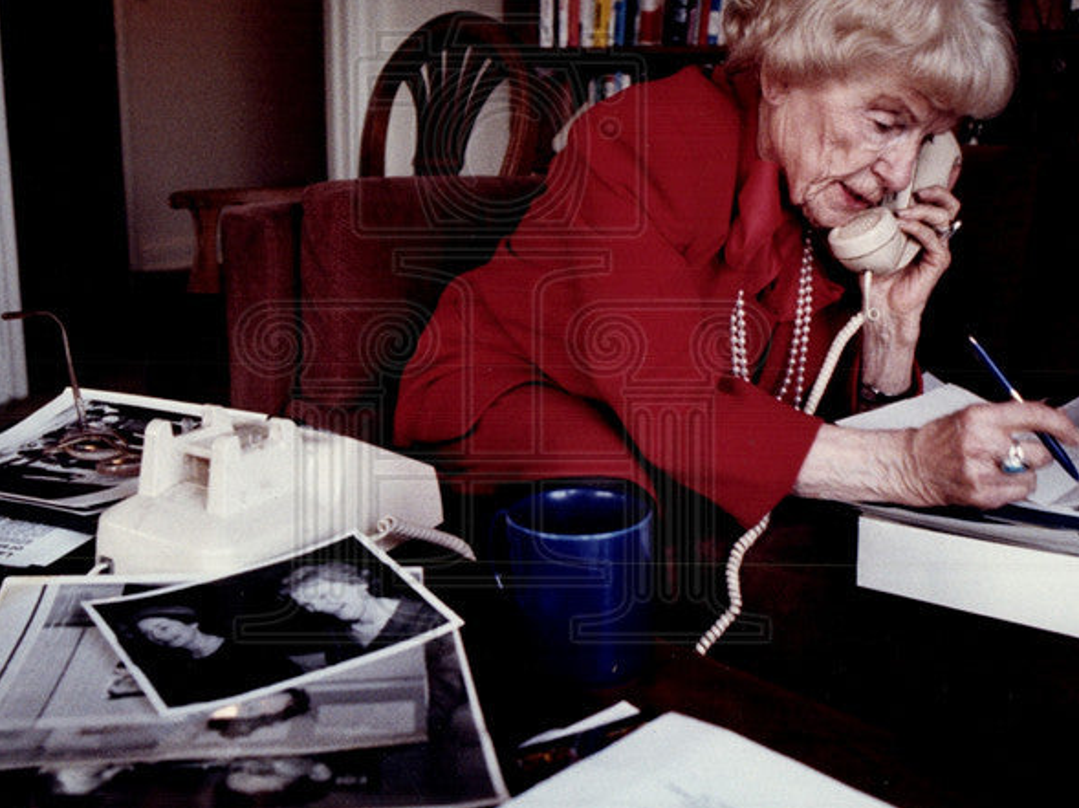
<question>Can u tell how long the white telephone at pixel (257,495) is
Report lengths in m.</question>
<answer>0.175 meters</answer>
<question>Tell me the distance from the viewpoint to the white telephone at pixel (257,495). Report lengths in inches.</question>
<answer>30.2 inches</answer>
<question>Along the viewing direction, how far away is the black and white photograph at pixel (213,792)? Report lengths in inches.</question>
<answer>24.2 inches</answer>
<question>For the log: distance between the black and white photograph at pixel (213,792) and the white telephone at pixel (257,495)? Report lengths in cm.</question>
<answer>18.6 centimeters</answer>
